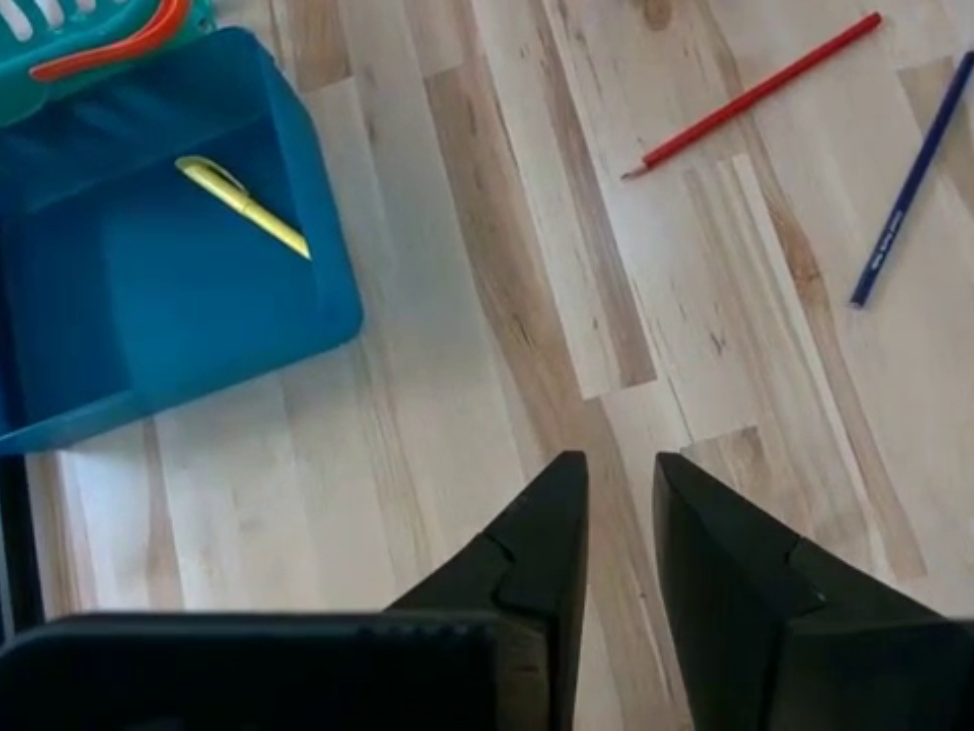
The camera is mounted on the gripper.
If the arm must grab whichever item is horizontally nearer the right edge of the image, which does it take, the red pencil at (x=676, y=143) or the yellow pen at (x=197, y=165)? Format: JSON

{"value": "the red pencil"}

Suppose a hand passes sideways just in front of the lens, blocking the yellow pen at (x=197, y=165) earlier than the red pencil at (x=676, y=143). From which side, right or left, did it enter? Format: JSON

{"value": "left"}

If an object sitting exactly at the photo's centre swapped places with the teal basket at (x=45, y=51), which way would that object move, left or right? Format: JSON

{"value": "left"}

